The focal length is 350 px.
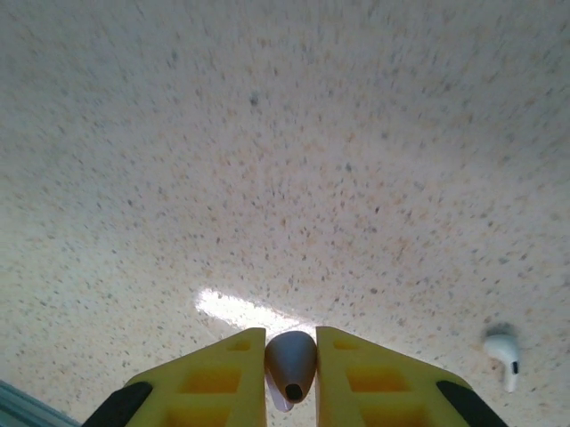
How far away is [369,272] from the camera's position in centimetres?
20.7

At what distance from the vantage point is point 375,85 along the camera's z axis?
0.20 meters

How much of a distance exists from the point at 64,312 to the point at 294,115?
23.8 cm

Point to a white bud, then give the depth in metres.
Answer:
[505, 351], 0.181 metres

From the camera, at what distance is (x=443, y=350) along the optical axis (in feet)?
0.65

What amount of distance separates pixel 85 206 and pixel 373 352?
0.26 meters

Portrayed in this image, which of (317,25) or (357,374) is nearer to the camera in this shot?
(357,374)

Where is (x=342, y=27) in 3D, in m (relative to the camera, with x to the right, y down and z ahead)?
(0.032, -0.108, 0.197)

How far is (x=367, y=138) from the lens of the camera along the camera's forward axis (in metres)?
0.20

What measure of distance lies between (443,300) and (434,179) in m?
0.07

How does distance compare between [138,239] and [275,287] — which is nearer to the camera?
[275,287]

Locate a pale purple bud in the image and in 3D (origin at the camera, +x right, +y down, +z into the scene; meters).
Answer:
(289, 365), at (0.001, 0.035, 0.081)

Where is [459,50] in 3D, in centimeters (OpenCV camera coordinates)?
(9.1, -8.8, 18.2)

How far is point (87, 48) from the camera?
0.807ft

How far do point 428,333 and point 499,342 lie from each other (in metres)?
0.04

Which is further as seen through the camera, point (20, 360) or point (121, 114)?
point (20, 360)

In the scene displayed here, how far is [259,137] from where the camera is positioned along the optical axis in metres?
0.22

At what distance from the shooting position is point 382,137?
0.647 ft

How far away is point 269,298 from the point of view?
22.6 cm
